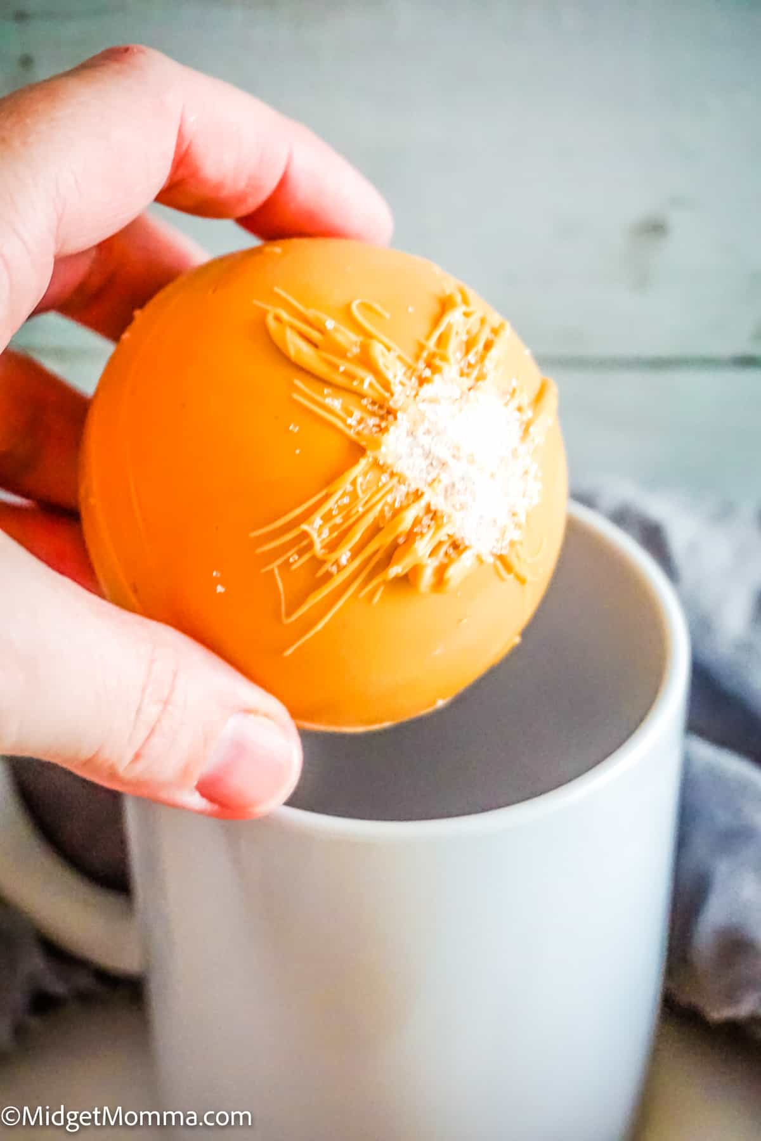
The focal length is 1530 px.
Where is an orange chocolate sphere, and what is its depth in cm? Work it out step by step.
Pixel: (328, 478)
Edges: (136, 321), (519, 632)
Apparent size = sqrt((519 - 136)^2 + (632 - 321)^2) = 493 px
Actual size: about 6.6 cm
Depth = focal length * actual size / apparent size = 1530 * 6.6 / 493 = 20.5 cm
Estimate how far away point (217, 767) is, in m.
0.209
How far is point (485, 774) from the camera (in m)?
0.274
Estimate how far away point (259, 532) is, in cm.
19.7
